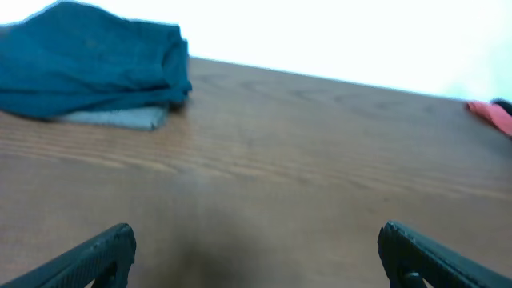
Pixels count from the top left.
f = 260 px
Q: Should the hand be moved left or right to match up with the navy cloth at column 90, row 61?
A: The navy cloth at column 90, row 61? left.
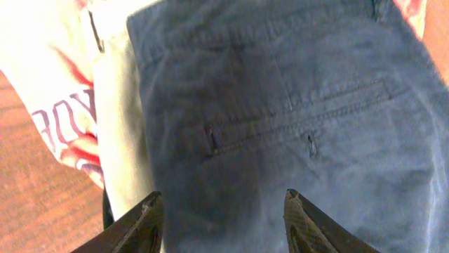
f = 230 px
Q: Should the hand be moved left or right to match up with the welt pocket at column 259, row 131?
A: The welt pocket at column 259, row 131? right.
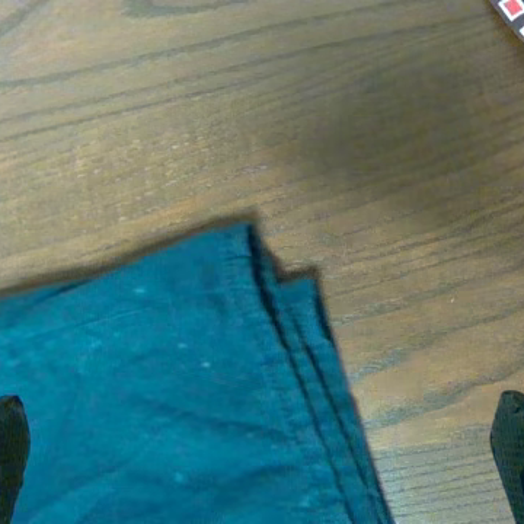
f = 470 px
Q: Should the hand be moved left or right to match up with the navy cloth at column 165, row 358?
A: The navy cloth at column 165, row 358? left.
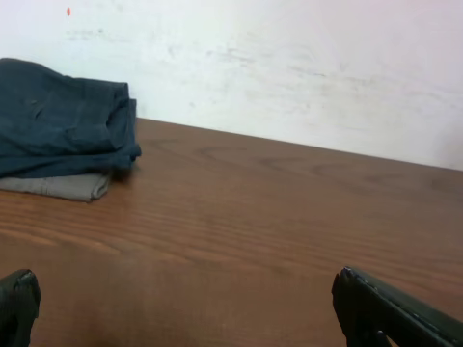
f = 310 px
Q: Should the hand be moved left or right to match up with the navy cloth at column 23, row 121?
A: The navy cloth at column 23, row 121? left.
